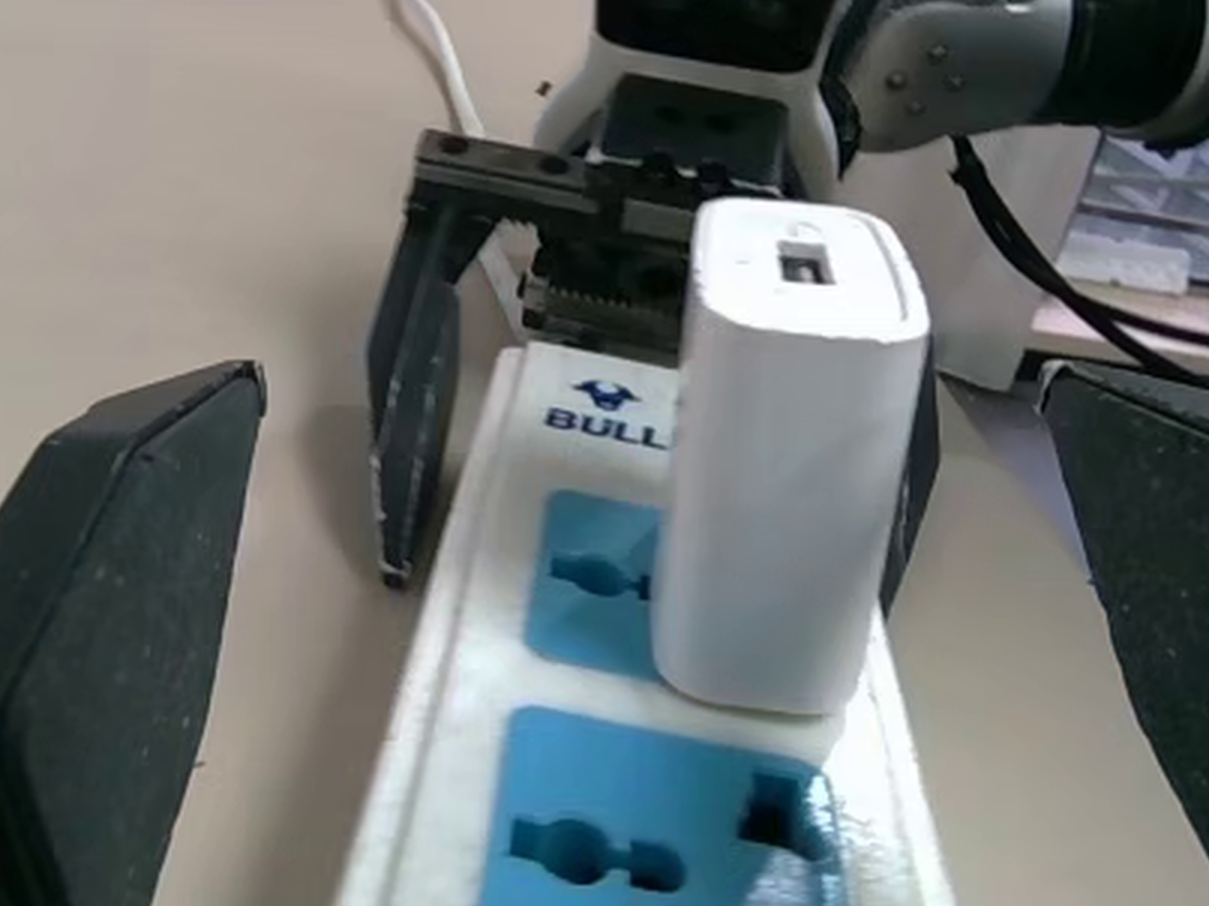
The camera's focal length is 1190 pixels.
- Given that the white charger won't move, must the power strip go left or right to reach it?
= right
- Is the white charger small enough across to fit between gripper fingers set to 5cm? Reply YES or NO.
= YES
- To be placed on the white charger, does the power strip have to go down or up in the frame?
= up
